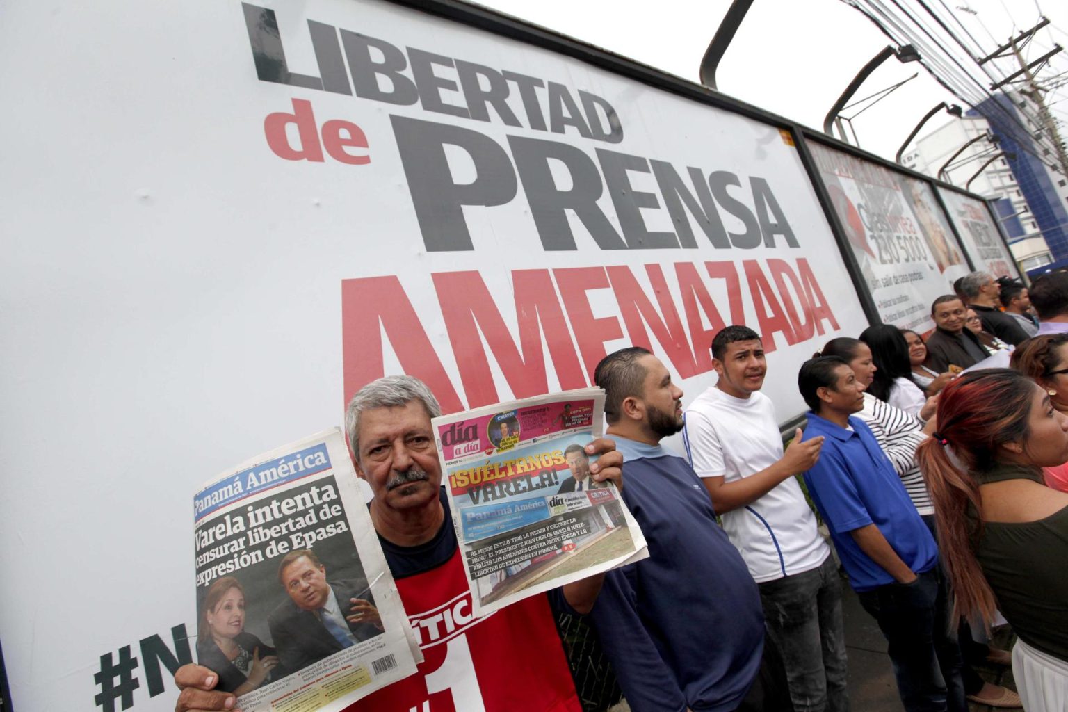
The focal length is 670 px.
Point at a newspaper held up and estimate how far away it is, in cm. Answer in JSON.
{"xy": [531, 498], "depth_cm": 139.4}
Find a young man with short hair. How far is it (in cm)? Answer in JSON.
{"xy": [952, 337], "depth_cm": 367.9}
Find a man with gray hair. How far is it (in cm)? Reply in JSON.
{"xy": [991, 307], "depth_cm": 435.9}
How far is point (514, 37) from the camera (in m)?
2.771
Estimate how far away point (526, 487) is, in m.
1.397
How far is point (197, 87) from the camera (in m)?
1.869
